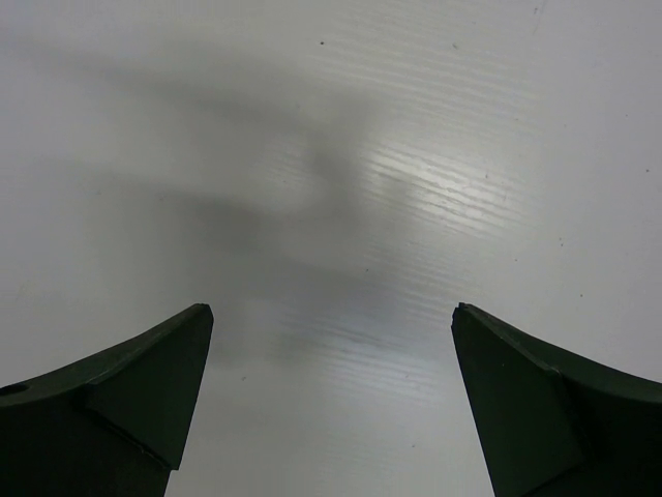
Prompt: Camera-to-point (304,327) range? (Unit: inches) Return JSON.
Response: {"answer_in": 8.4}

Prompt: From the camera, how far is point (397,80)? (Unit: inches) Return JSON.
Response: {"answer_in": 7.3}

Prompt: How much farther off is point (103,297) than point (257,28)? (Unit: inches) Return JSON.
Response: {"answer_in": 1.1}

